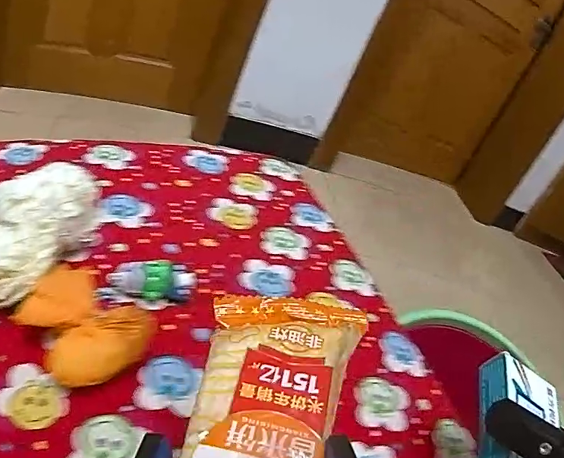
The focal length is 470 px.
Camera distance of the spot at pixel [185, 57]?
approx. 64 inches
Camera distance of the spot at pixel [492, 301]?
approx. 62 inches
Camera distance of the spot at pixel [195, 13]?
approx. 60 inches
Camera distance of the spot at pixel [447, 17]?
approx. 66 inches
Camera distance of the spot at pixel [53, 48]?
approx. 59 inches
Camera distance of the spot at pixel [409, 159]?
approx. 83 inches
